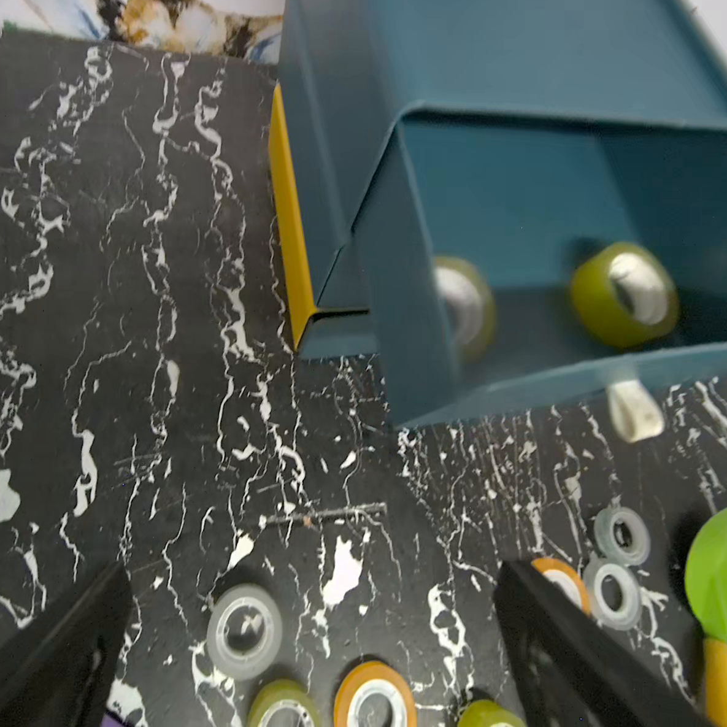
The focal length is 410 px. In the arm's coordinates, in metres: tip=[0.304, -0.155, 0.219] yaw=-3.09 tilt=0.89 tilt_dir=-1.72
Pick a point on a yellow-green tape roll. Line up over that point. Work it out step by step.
Yellow-green tape roll: pixel (621, 288)
Where the gripper would land: (246, 552)
Offset right in the image ≈ 0.183 m
Offset up in the image ≈ 0.125 m
Image right, in the arm's axes = (cos(yaw), sin(yaw)) = (cos(-3.09), sin(-3.09)) = (-0.999, -0.052)
Image up, in the arm's axes = (-sin(yaw), cos(yaw)) = (0.052, -0.999)
Move = offset right * image right + offset up * image up = 0.183 * (-0.999, -0.052) + 0.125 * (0.052, -0.999) = (-0.176, -0.134) m
New position = tip + move = (0.304, -0.155) + (-0.176, -0.134) = (0.128, -0.289) m
Distance to move = sqrt((-0.176)^2 + (-0.134)^2) = 0.221 m
Already lined up (within 0.02 m)? 0.221 >= 0.02, so no
